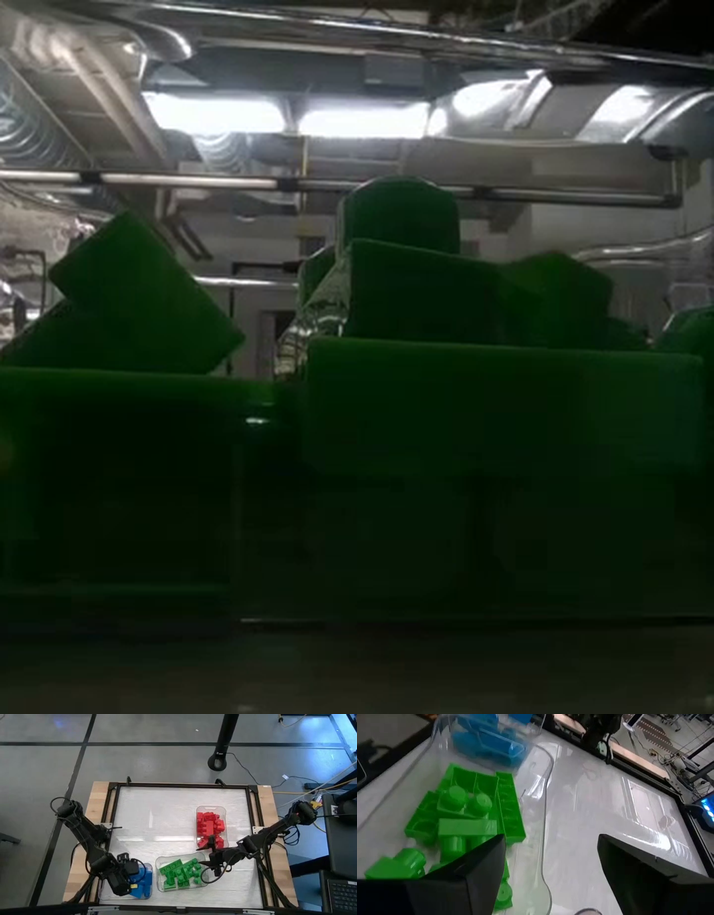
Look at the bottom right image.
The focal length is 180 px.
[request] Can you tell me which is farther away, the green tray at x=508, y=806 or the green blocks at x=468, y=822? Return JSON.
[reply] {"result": "green tray"}
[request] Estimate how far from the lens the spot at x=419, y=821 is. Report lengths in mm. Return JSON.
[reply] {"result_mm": 214}
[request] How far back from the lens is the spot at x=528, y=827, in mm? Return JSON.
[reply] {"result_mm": 323}
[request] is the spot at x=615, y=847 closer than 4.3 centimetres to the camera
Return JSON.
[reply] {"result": false}
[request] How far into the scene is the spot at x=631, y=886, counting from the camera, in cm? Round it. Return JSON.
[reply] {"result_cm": 8}
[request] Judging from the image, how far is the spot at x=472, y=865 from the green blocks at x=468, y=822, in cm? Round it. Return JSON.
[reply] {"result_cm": 15}
